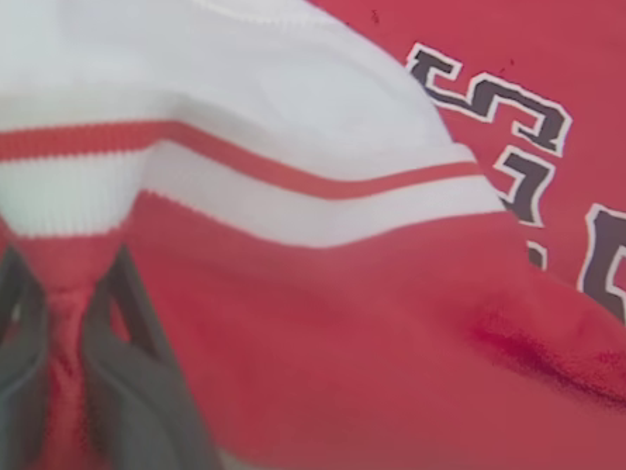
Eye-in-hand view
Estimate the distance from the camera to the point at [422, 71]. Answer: 242 millimetres
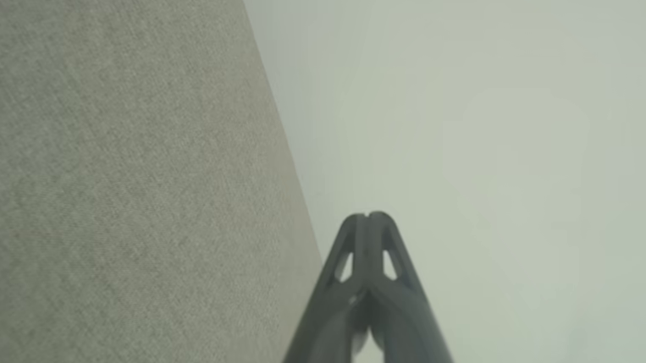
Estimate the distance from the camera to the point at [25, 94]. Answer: 170 millimetres
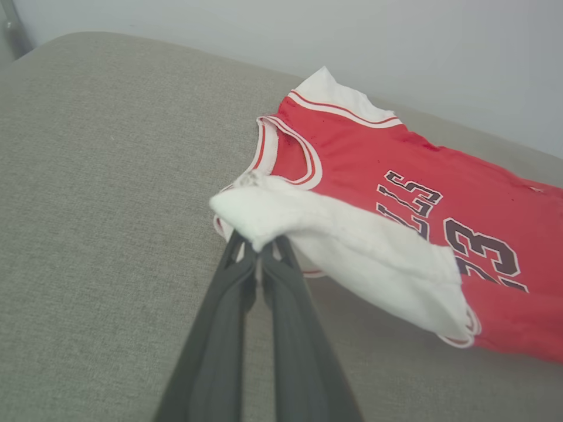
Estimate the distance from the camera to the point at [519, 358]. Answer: 261 millimetres
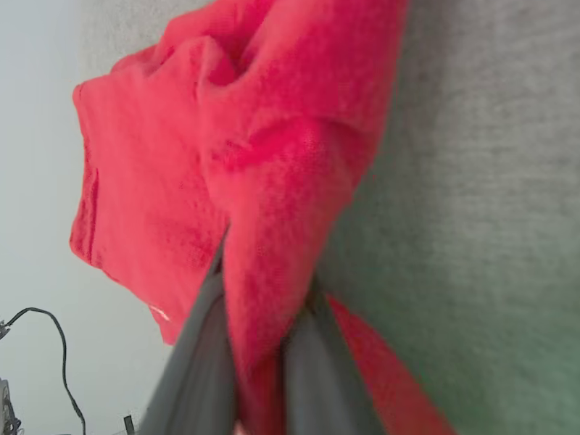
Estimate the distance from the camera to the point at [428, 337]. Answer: 100 millimetres
